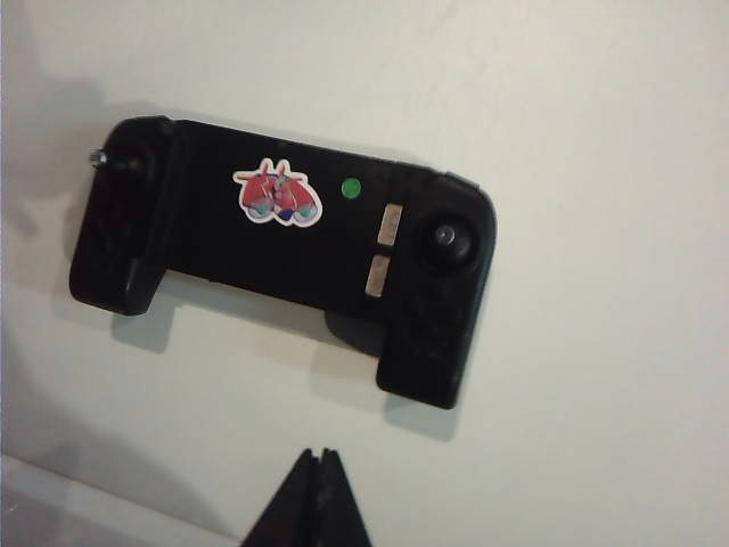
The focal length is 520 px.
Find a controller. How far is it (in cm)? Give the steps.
Location: (366, 238)
Edges: (89, 201), (479, 298)
Apparent size = √((479 - 89)² + (298 - 201)²) = 402 px
Actual size ≈ 20.6 cm
Depth = focal length × actual size / apparent size = 520 × 20.6 / 402 = 26.6 cm
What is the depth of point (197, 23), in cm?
29.4
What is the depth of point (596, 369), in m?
0.255
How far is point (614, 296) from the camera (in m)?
0.251
